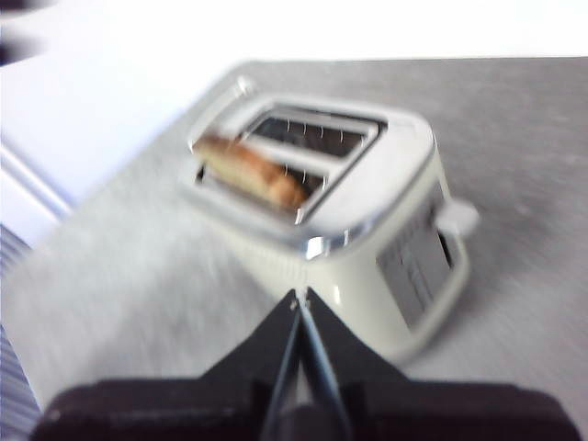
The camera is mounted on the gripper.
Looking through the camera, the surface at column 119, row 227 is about 0.774 metres away.
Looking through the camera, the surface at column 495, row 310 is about 0.378 metres away.
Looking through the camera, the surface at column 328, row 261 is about 0.275 metres away.
